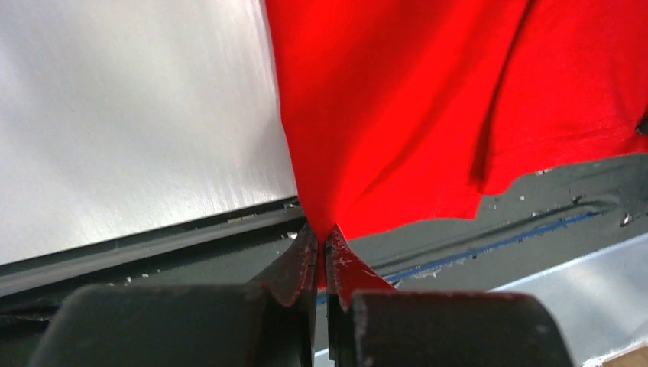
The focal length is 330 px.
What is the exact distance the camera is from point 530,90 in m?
0.16

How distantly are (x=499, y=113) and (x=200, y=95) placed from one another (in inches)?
5.24

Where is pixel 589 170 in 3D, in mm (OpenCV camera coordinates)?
(181, -12, 223)

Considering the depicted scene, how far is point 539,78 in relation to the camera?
0.15m

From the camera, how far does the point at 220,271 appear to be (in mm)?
166

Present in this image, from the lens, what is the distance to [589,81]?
16.4cm

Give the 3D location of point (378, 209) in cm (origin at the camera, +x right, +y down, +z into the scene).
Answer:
(2.6, 1.1, 16.2)

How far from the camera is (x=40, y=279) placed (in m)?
0.14

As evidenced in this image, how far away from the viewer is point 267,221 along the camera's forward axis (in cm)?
15.8

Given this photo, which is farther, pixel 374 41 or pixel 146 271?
pixel 146 271

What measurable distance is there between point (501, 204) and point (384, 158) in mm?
113

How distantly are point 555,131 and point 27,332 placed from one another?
0.897ft

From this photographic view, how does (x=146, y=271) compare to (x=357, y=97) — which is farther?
(x=146, y=271)

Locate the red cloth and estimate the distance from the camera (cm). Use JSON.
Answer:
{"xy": [396, 115], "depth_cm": 13.6}

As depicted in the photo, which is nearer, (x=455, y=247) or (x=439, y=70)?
(x=439, y=70)

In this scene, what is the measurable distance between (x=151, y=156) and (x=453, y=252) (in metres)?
0.19

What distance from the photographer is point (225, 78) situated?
11.4 centimetres

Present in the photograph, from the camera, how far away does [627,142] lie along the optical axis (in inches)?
7.72
